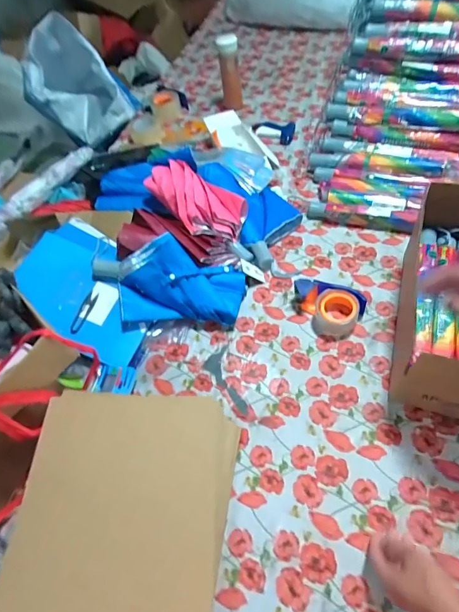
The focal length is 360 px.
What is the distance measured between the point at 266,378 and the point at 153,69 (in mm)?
1903

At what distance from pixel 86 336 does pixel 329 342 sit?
0.500 m

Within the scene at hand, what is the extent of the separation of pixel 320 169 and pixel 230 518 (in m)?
0.856

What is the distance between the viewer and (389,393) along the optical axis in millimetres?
648

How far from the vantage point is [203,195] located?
0.860 m

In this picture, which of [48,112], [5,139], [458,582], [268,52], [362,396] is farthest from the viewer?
[5,139]

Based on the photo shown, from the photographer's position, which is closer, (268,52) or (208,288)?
(208,288)

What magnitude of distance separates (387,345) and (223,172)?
0.585m

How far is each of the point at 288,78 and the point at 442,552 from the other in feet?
4.835

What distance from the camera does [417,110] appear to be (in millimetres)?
890

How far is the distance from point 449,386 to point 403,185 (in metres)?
0.556

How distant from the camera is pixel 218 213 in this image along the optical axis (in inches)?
33.14

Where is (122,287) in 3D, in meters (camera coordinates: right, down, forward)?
(-0.229, -0.039, 0.781)

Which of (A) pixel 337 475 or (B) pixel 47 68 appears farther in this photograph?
(B) pixel 47 68

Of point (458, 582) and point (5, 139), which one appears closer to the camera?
point (458, 582)

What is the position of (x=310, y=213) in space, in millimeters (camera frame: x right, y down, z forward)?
(209, -238, 932)

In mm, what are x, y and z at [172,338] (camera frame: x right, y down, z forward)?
(-125, 71, 802)

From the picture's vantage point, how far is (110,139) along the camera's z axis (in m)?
1.247

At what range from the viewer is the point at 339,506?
0.577 m

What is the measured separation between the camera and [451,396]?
570mm

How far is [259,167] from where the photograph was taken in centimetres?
101.9

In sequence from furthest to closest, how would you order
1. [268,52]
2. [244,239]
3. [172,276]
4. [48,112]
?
[268,52]
[48,112]
[244,239]
[172,276]

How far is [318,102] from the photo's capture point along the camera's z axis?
4.081ft
